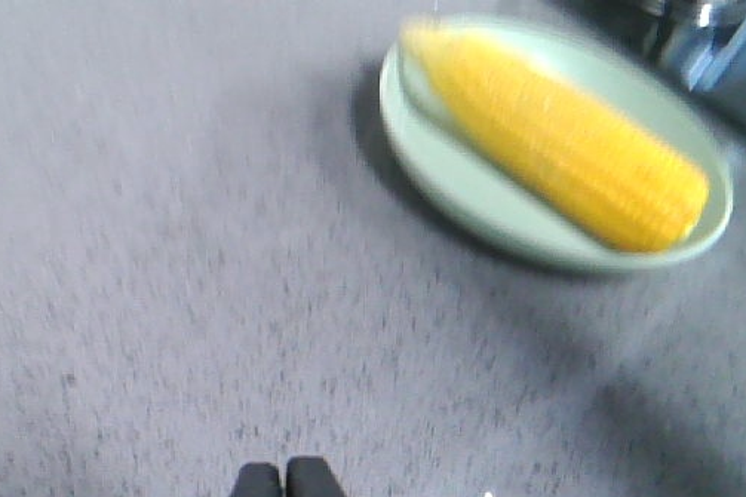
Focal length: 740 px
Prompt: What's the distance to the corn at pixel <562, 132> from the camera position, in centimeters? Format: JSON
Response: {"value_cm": 36.9}

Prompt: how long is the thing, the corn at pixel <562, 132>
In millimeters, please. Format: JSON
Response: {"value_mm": 184}

